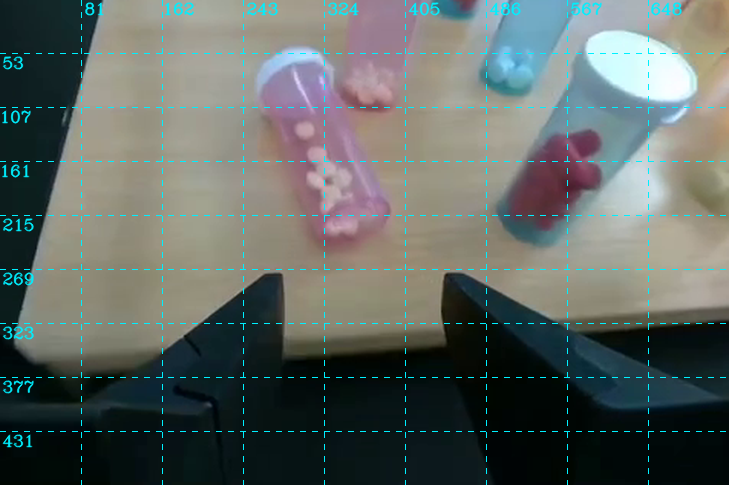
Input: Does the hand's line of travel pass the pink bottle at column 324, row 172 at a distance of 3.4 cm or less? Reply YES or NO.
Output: YES
